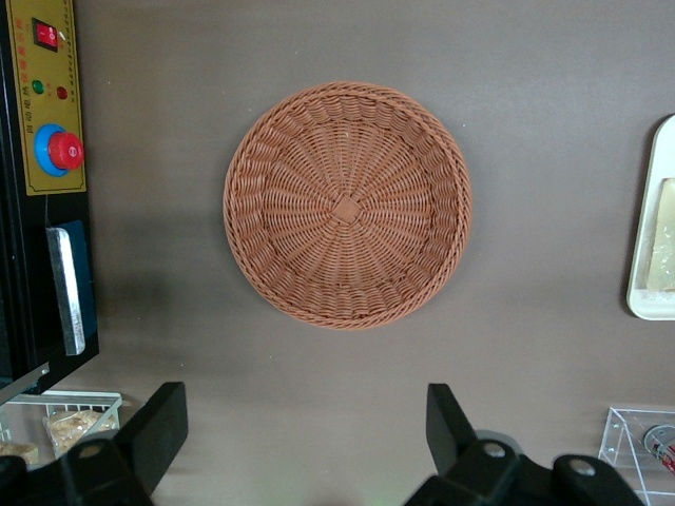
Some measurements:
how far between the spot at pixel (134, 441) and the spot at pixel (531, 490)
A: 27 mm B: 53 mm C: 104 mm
C
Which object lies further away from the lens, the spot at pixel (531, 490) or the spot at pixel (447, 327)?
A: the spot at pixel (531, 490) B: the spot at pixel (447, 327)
B
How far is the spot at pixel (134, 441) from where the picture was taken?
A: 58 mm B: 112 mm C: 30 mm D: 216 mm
B
